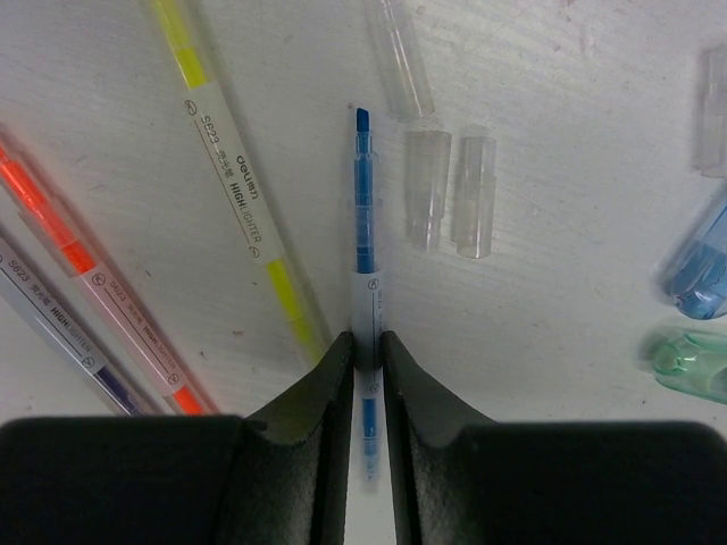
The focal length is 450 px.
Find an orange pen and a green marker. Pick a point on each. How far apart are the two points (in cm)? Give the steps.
Orange pen: pixel (97, 290), depth ~ 13.1 cm
Green marker: pixel (687, 363), depth ~ 15.1 cm
Offset in the image plane ~ 19.1 cm
Depth offset = 15.1 - 13.1 = 2.0 cm
Distance = sqrt(offset in the image plane**2 + depth offset**2) = sqrt(19.1**2 + 2.0**2) = 19.2 cm
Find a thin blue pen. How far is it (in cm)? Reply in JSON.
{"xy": [364, 221], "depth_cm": 12.7}
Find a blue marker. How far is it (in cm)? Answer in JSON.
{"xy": [695, 274], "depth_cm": 13.8}
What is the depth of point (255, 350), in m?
0.150
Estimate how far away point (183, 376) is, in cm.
15.2
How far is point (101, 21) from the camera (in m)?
0.104
